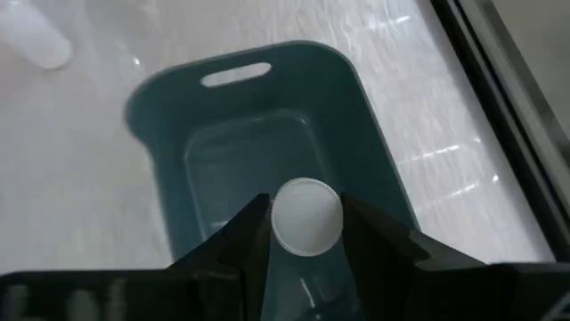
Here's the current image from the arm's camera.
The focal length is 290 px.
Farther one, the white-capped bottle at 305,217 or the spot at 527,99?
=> the spot at 527,99
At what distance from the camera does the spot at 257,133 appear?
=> 0.246 m
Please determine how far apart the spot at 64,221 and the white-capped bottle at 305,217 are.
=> 0.214 m
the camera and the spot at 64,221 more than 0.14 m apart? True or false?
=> true
